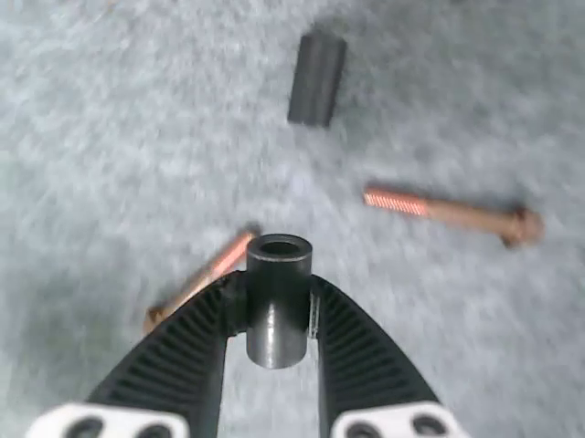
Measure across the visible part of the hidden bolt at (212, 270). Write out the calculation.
Actual size ≈ 7.6 cm
Edge pixels: (142, 329), (258, 233)
Size in pixels = √((258 - 142)² + (329 - 233)²) = 151 px
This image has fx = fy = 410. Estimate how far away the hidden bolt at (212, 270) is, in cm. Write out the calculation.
Distance from the camera = focal length × actual size / size in pixels = 410 × 7.6 / 151 = 20.6 cm
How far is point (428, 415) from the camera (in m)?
0.077
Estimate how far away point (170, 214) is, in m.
0.196
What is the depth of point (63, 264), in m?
0.208
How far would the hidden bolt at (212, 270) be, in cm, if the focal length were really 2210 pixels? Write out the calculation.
Distance from the camera = focal length × actual size / size in pixels = 2210 × 7.6 / 151 = 111.2 cm
